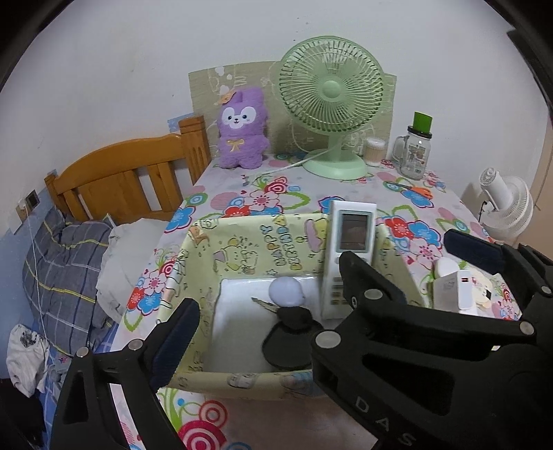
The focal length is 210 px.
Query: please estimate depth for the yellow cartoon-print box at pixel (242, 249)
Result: about 8.9 in
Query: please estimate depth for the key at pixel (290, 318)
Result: about 8.3 in
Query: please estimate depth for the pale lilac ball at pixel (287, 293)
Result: about 9.3 in
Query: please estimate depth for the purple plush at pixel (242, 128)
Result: about 18.3 in
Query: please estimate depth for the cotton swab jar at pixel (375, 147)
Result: about 19.7 in
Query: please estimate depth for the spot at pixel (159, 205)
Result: about 28.1 in
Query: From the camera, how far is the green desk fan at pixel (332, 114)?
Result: about 13.6 in
